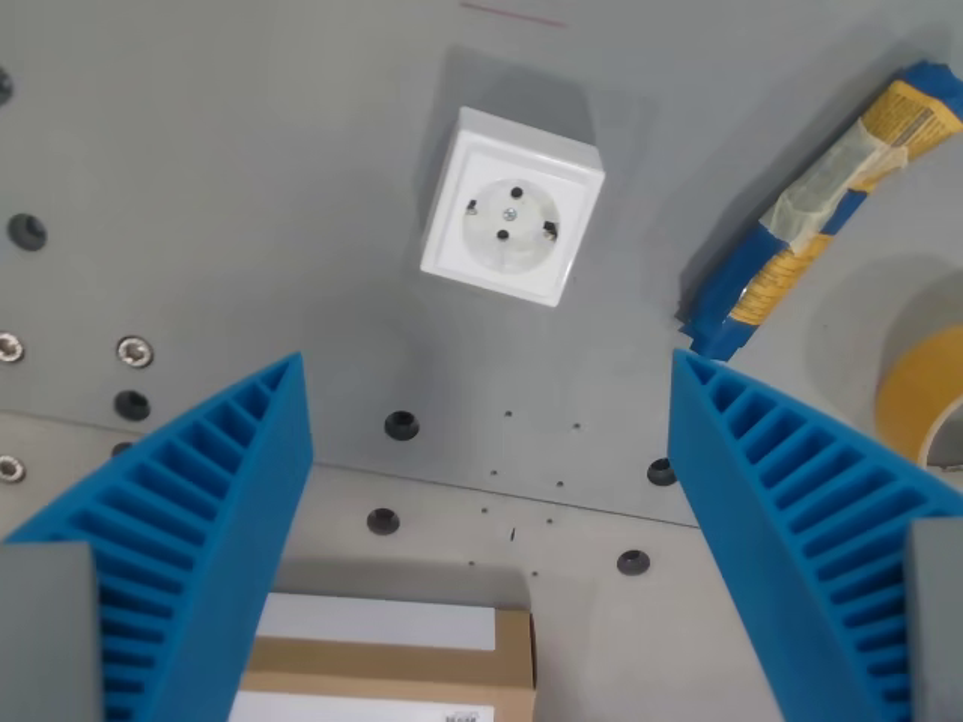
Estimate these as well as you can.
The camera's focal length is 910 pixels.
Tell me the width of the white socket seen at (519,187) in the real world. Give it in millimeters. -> 61
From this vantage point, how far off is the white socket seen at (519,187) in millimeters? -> 378
